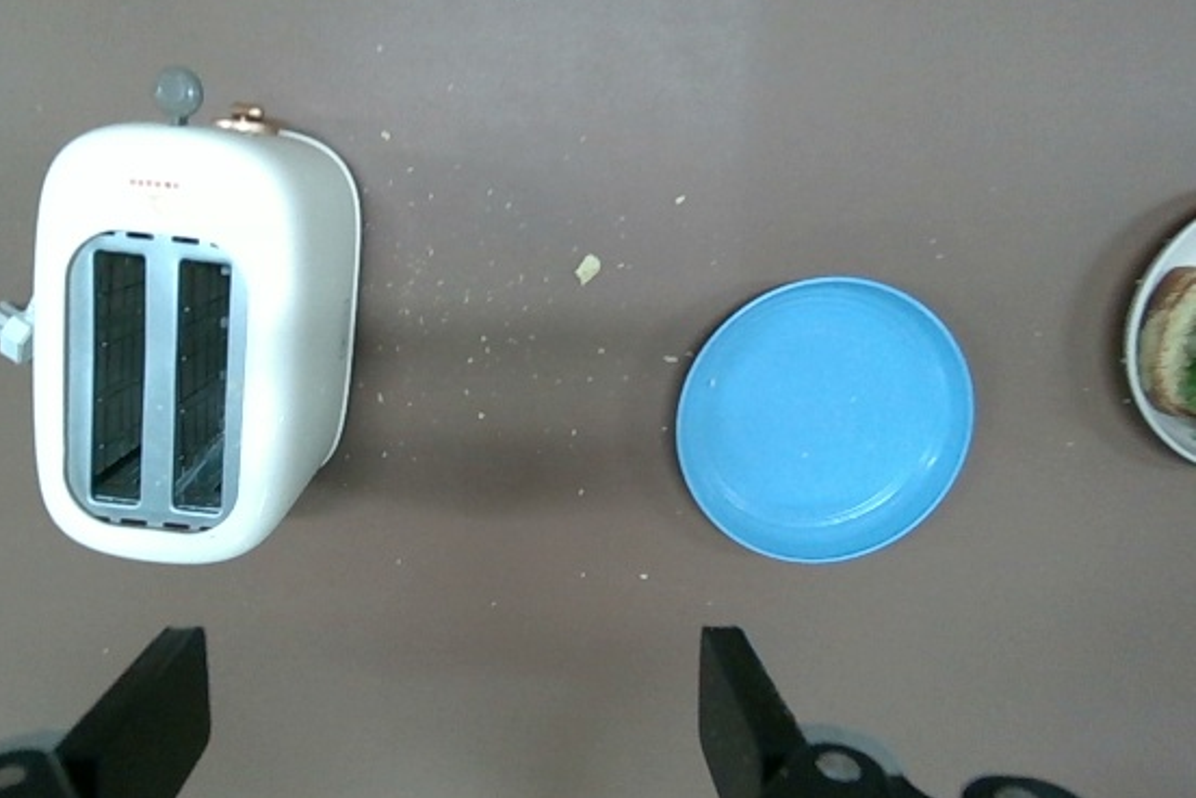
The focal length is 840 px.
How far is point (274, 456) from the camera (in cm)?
42.0
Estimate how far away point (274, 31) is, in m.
0.534
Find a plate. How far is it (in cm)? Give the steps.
Pixel: (828, 400)
Edges: (677, 420), (971, 420)
Apparent span = 971 - 677 = 294 px
Physical span ~ 19.6 cm
Distance from the camera = focal length * physical span / apparent span = 840 * 19.6 / 294 = 56.0 cm
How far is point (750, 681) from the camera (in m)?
0.127
